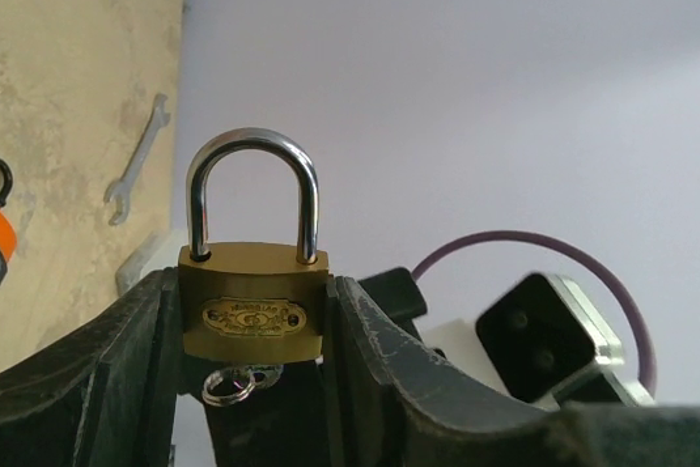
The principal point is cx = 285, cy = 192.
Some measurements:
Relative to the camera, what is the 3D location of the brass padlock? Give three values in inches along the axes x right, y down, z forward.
(-0.3, 0.8, 5.1)

